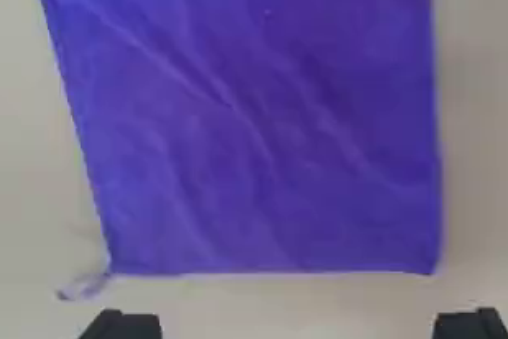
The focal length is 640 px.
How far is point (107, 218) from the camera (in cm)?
54.7
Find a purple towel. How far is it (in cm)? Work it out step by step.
Location: (250, 78)
Edges: (74, 121), (434, 99)
Size in the image = sqrt((434 - 74)**2 + (121 - 99)**2) = 361 px
Real size ~ 28.8 cm
Distance from the camera = focal length * real size / size in the image = 640 * 28.8 / 361 = 51.1 cm
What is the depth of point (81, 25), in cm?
48.1
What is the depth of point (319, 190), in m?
0.529
